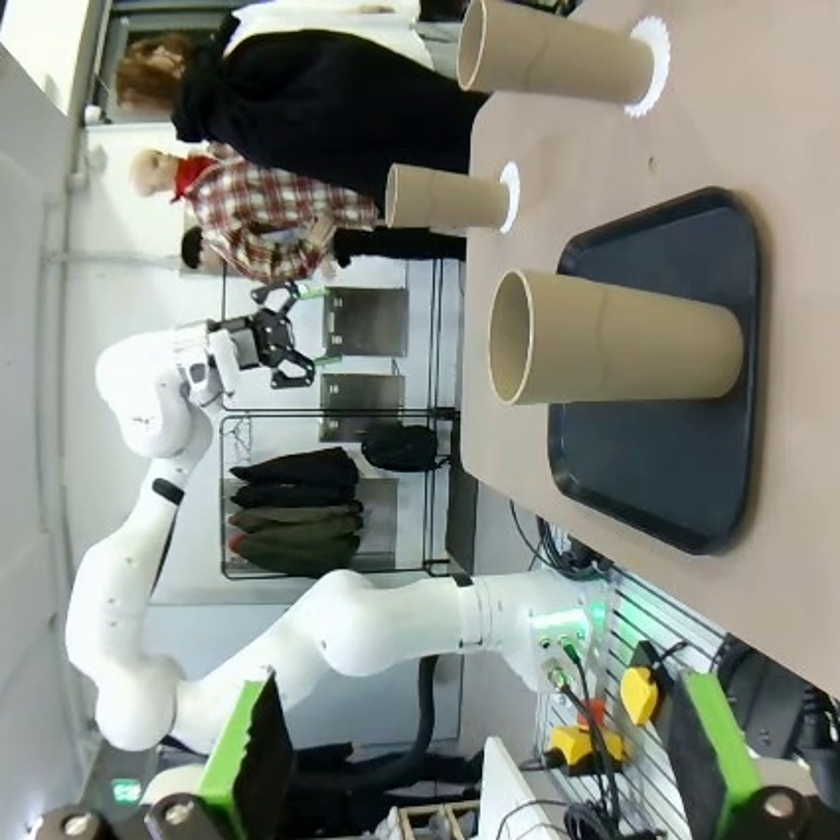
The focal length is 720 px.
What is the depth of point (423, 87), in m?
1.68
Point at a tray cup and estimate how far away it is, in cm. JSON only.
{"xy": [617, 338], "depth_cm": 41.8}
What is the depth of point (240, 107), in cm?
168.8
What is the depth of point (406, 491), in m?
4.37
